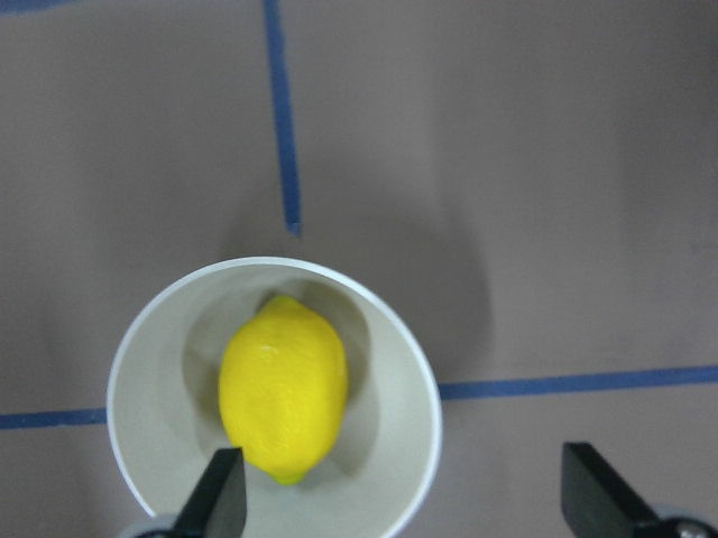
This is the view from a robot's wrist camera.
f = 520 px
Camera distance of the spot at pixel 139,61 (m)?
about 0.288 metres
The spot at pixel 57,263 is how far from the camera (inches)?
about 12.3 inches
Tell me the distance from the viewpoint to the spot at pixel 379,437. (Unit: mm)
about 286 millimetres
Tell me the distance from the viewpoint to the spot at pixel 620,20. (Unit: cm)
about 26.0 centimetres
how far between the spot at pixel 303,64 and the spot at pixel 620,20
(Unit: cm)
about 16.3 centimetres
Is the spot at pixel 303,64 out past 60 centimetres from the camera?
no
